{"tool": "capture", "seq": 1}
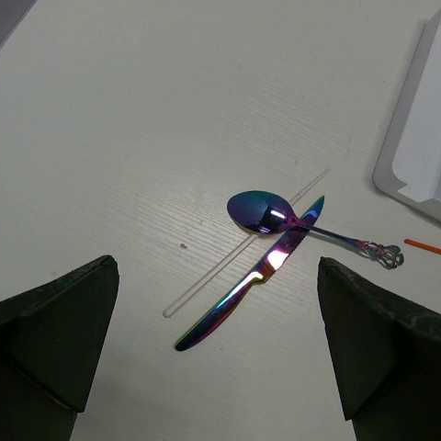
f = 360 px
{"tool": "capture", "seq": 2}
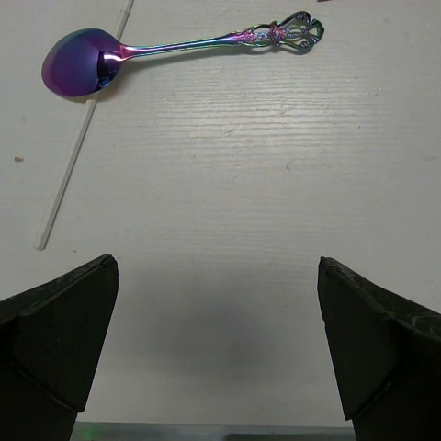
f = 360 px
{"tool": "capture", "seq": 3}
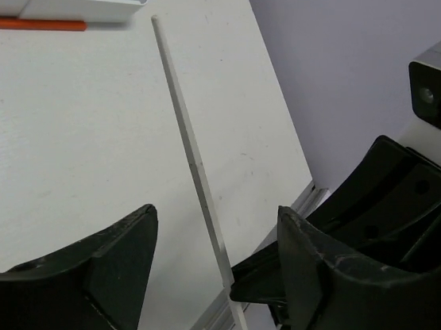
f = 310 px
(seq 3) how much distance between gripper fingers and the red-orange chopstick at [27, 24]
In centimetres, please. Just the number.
26.4

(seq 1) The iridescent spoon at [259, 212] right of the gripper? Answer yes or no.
yes

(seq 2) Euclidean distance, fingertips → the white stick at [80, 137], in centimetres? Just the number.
17.2

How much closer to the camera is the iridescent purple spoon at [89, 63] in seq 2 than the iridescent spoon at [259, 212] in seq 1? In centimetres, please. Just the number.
11.9

